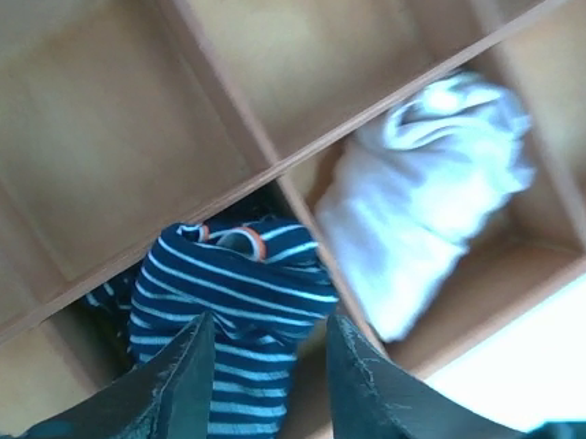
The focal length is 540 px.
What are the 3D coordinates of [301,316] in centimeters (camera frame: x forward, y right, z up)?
(18.2, 0.3, -3.3)

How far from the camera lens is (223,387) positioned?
0.181 metres

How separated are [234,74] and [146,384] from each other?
169 mm

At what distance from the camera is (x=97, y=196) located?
227mm

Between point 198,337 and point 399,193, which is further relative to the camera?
point 399,193

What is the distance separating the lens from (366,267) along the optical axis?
0.210 meters

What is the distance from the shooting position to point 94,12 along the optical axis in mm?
223

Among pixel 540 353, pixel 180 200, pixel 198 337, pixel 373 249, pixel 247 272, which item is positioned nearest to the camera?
pixel 198 337

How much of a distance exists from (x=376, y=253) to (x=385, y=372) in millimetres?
113

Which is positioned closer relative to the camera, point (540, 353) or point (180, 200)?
point (180, 200)

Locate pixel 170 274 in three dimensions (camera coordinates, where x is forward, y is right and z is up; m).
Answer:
(0.175, -0.041, -0.018)

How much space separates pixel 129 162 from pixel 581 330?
0.741 feet

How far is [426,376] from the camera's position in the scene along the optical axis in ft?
0.673

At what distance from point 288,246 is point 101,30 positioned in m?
0.124

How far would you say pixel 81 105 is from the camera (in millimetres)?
224

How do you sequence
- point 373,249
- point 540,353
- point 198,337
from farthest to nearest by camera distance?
1. point 540,353
2. point 373,249
3. point 198,337

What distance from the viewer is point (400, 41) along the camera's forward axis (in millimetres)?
246

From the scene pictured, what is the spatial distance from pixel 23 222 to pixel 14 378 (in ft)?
0.229

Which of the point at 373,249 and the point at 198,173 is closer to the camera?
the point at 373,249

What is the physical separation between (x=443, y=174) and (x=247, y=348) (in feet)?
0.326

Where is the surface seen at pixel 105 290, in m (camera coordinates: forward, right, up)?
(0.196, -0.070, -0.027)

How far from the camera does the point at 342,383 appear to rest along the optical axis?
0.380ft

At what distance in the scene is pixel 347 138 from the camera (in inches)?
9.30
